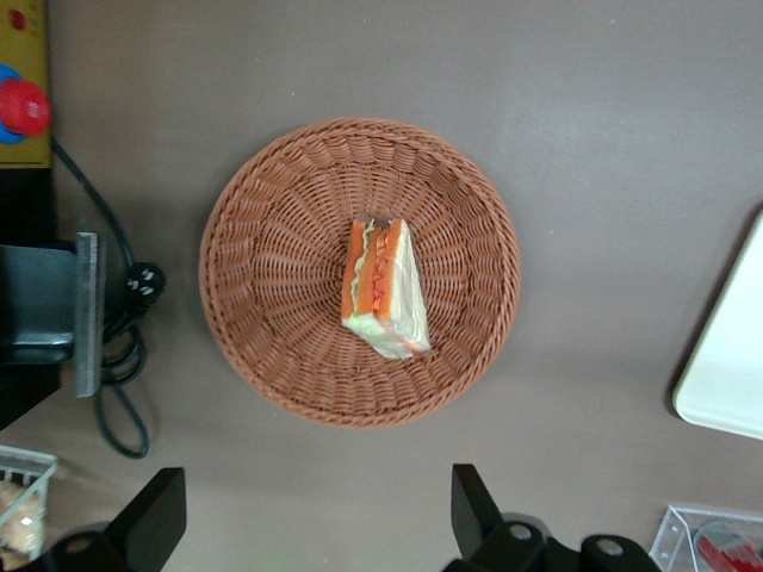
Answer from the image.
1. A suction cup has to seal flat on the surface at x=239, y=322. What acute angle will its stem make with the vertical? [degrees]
61 degrees.
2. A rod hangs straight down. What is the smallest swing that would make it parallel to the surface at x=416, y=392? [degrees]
34 degrees.
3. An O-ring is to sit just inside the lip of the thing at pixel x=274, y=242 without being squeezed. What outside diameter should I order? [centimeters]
27.3 cm.
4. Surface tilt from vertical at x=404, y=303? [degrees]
17 degrees.
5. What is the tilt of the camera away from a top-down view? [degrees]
15 degrees.
